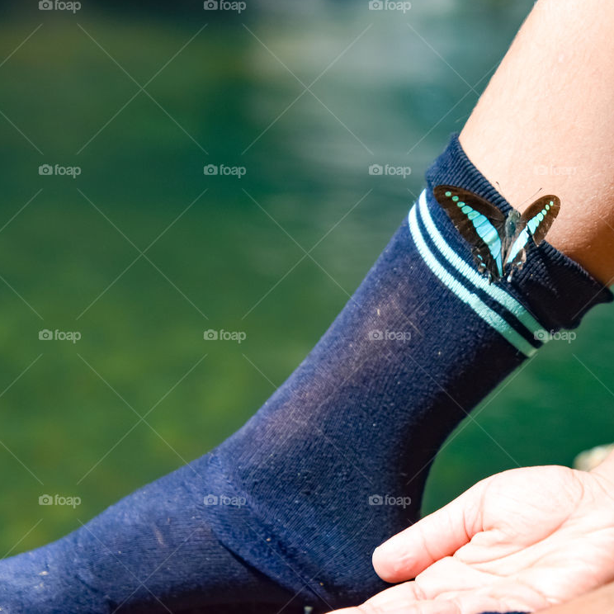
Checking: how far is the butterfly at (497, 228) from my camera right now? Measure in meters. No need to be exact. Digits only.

0.42

